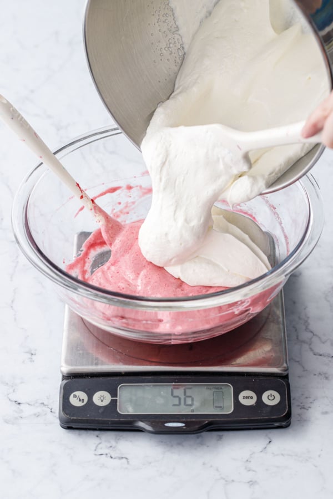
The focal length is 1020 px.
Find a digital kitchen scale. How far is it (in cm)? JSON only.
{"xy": [176, 379], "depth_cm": 74.1}
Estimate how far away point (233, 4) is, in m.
0.702
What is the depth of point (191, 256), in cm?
75.7
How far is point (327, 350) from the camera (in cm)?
78.9
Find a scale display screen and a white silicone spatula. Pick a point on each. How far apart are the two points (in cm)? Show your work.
Scale display screen: pixel (175, 398), depth ≈ 73.5 cm
White silicone spatula: pixel (262, 138), depth ≈ 65.1 cm
Difference in the image plane ≈ 18.7 cm
Depth difference = 73.5 − 65.1 = 8.4 cm
Straight-line distance = √(difference in the image plane² + depth difference²) = √(18.7² + 8.4²) = 20.5 cm
